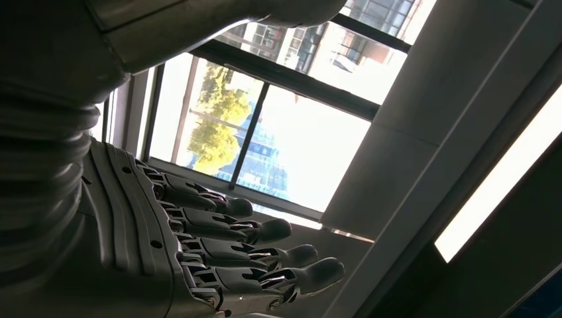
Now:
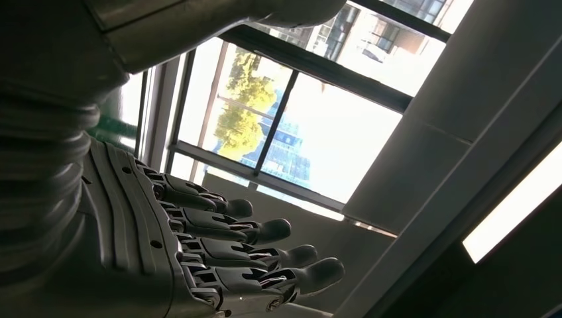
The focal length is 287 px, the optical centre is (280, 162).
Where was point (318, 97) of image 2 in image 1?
[292, 108]
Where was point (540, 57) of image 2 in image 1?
[491, 66]
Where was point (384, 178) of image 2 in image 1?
[358, 185]
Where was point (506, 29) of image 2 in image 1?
[460, 41]
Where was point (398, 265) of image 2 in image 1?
[377, 270]
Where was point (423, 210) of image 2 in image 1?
[397, 214]
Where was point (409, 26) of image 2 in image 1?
[373, 39]
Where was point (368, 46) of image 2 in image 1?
[337, 57]
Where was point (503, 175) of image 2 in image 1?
[468, 177]
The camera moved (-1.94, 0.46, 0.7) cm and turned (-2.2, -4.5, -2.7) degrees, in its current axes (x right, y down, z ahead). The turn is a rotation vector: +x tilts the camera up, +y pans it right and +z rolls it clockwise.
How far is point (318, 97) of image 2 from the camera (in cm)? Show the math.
Match in image 1: (292, 108)
Lens distortion: small
Without the rotation = (292, 108) rotated by (2.2, 4.5, 2.7) degrees = (318, 97)
Shift in x = 318 - 318 = 0 px, too small to triangulate
Depth: about 253.2 cm
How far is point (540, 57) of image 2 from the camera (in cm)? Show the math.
Match in image 1: (491, 66)
Lens distortion: small
Without the rotation = (491, 66) rotated by (2.2, 4.5, 2.7) degrees = (536, 58)
Shift in x = 536 - 540 = -4 px, too small to triangulate
Depth: about 187.8 cm
